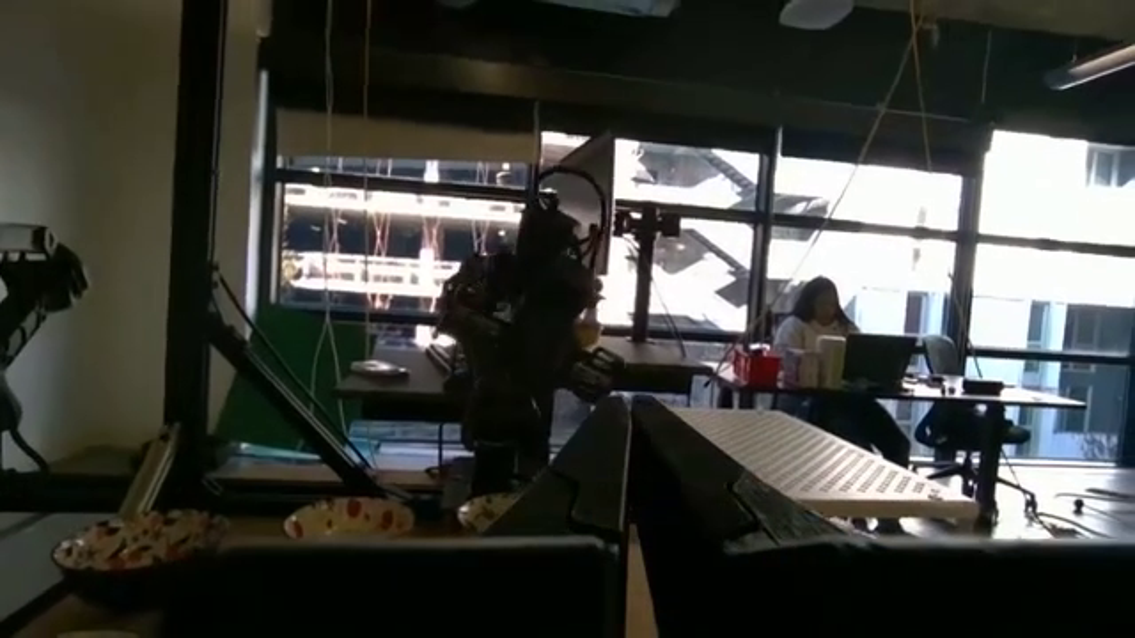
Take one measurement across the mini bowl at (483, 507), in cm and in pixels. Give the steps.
Physical size ≈ 5.7 cm
Edges: (463, 527), (501, 493)
Size in pixels = sqrt((501 - 463)^2 + (527 - 493)^2) = 51 px
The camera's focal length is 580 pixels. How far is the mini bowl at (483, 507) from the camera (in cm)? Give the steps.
Depth = focal length * physical size / size in pixels = 580 * 5.7 / 51 = 64.8 cm
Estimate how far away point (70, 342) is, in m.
2.479
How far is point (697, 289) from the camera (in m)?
3.518
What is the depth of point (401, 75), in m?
3.126
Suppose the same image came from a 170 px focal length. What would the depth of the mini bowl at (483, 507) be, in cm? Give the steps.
Depth = focal length * physical size / size in pixels = 170 * 5.7 / 51 = 19.0 cm
